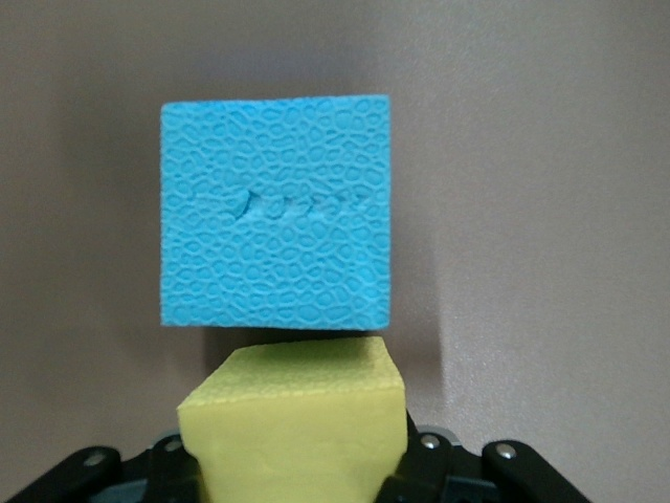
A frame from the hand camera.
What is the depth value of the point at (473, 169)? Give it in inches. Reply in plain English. 6.2 inches from the camera.
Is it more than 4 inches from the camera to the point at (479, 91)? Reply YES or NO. YES
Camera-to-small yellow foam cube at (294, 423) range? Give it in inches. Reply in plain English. About 3.9 inches from the camera.
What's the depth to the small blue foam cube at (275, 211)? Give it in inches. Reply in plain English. About 3.9 inches.
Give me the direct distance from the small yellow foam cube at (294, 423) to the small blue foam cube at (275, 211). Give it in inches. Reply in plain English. Around 2.1 inches, point to point.
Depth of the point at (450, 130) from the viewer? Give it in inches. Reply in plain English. Looks like 6.2 inches.
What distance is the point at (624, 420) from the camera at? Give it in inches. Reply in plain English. It's roughly 6.1 inches from the lens.
